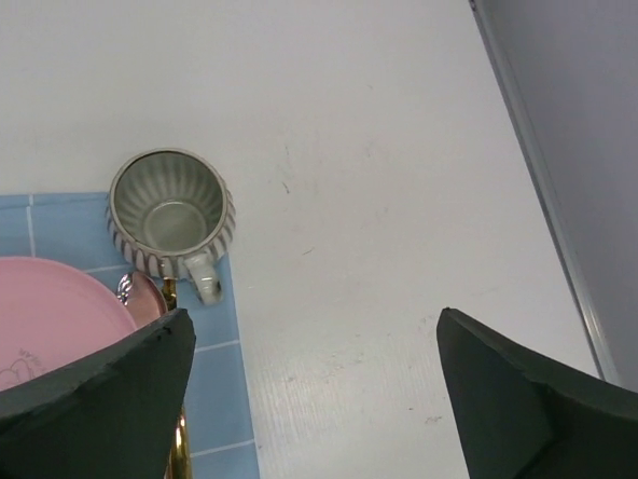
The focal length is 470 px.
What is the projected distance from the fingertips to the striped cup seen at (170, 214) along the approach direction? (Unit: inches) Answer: ~8.6in
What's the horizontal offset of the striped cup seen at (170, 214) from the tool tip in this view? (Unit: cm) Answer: left: 13.4cm
